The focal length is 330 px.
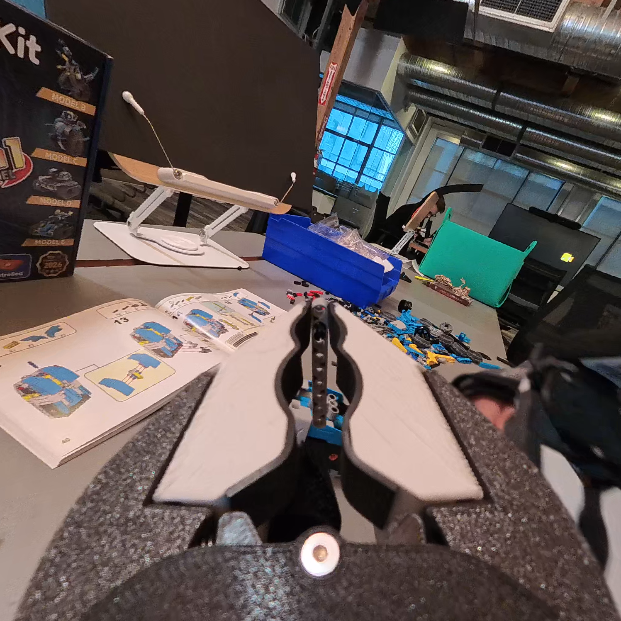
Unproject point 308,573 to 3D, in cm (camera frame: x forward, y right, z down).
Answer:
(4.7, 0.0, 4.0)

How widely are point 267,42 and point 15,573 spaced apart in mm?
701

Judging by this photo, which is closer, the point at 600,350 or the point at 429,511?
the point at 429,511

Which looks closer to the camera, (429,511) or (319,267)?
(429,511)

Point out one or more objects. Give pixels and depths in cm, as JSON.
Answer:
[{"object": "grey table", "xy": [35, 500], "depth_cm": 17.4}, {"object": "blue bin", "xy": [327, 262], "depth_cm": 70.5}, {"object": "open instruction booklet", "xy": [99, 370], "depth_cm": 26.4}, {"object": "green bag", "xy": [474, 267], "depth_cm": 147.5}, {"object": "dark grey perforated beam", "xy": [319, 366], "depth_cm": 15.7}, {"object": "dark kit box", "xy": [0, 146], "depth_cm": 28.9}]

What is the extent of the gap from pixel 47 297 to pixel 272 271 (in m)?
0.415

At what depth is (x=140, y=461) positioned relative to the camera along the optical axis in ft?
0.226

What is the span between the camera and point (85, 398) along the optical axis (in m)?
0.239

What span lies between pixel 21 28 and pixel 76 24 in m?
0.143

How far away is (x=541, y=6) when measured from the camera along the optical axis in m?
2.798

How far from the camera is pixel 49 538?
0.524 feet

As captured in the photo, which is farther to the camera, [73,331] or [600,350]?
[73,331]

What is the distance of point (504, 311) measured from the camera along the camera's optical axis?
10.968ft

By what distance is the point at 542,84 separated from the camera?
4.605m

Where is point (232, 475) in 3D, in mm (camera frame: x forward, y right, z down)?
(65, -15, 33)

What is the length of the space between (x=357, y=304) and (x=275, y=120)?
0.364 meters

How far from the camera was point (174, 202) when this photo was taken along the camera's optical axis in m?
3.915

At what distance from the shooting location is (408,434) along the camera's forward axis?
0.073 meters
